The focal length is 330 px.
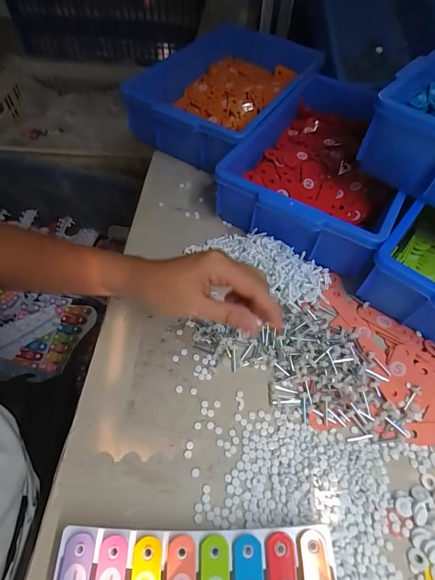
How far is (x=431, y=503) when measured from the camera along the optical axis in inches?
12.72

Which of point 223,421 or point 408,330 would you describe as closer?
point 223,421

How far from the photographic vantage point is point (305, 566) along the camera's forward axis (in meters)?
0.268

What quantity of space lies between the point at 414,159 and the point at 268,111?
9.54 inches

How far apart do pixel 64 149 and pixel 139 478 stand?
1.048m

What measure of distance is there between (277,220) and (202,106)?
33.6cm

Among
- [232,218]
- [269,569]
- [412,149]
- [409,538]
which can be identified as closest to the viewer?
[269,569]

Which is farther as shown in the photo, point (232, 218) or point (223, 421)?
point (232, 218)

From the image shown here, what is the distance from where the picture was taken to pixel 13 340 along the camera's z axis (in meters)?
0.887

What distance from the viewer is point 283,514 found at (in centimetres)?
31.6

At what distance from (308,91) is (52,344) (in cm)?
84.9

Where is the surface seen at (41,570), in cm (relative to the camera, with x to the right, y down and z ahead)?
(-15.2, 24.2, 28.4)

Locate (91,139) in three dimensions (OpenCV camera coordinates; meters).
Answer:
(-0.435, -0.519, 1.130)

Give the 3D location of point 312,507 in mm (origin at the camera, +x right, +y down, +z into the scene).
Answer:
(92, 211, 318)

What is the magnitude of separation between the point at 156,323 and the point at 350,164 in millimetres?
413

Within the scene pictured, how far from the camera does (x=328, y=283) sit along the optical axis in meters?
0.471

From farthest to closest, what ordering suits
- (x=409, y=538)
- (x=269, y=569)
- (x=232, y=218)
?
(x=232, y=218), (x=409, y=538), (x=269, y=569)

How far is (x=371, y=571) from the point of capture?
29.8cm

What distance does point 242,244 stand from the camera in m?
0.481

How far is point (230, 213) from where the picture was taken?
500 mm

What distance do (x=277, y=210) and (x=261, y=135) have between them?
0.178 m

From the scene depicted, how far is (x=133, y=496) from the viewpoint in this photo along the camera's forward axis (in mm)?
317

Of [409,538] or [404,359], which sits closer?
[409,538]
